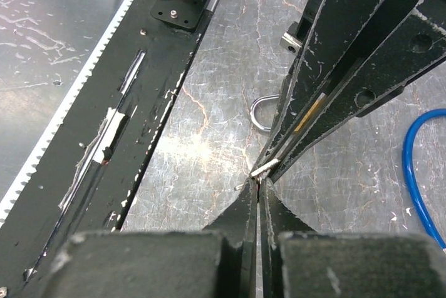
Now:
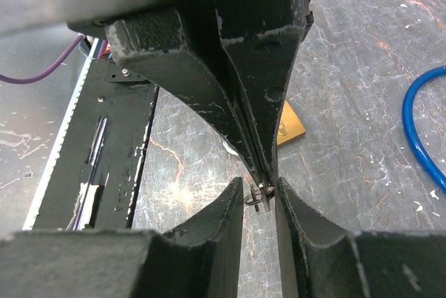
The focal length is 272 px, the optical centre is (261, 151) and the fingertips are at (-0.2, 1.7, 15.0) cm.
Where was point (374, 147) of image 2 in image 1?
[374, 158]
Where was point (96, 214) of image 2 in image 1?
[118, 141]
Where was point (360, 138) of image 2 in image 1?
[365, 147]
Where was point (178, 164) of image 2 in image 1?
[204, 118]
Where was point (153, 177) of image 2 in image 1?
[178, 123]
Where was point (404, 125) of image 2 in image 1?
[404, 148]
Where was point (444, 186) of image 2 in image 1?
[418, 207]
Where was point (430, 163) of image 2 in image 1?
[414, 185]
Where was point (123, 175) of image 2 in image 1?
[150, 113]
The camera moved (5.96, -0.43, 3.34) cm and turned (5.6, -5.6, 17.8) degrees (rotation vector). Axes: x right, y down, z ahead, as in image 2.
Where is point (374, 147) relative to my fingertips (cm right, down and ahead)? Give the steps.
Match in image 1: (374, 158)
Lens distortion: small
With the camera's turn undone = (374, 158) rotated by (-5.6, 5.6, -17.8) degrees = (407, 144)
Disparity in x = 407 - 374 = 33 px
Pixels from centre = 407 - 261 = 146 px
Depth = (focal length * move right - pixels from centre * move ahead) / disparity = (272 * 5.96 - 146 * 3.34) / 33 = (1621.12 - 487.64) / 33 = 1133.48 / 33 = 34.3 cm
Right of the camera = (x - centre x) * depth / focal length = (374 - 261) * 34.3 / 272 = 14.2 cm
Down from the camera = (y - centre y) * depth / focal length = (147 - 151) * 34.3 / 272 = -0.5 cm
Offset = (right, down, depth) - fingertips = (14.2, -0.5, 34.3) - (-0.2, 1.7, 15.0) = (14.4, -2.2, 19.3) cm
Between the fingers? no
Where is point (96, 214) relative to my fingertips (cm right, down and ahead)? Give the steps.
Match in image 1: (118, 141)
Lens distortion: small
With the camera's turn undone = (118, 141) rotated by (-5.6, 5.6, -17.8) degrees = (157, 206)
Disparity in x = 157 - 96 = 61 px
Pixels from centre = 157 - 261 = -104 px
Depth = (focal length * move right - pixels from centre * move ahead) / disparity = (272 * 5.96 - (-104) * 3.34) / 61 = (1621.12 - (-347.36)) / 61 = 1968.48 / 61 = 32.3 cm
Right of the camera ~ -19.8 cm
Down from the camera ~ 7.6 cm
Offset = (right, down, depth) - fingertips = (-19.8, 7.6, 32.3) - (-0.2, 1.7, 15.0) = (-19.6, 5.9, 17.3) cm
Between the fingers? no
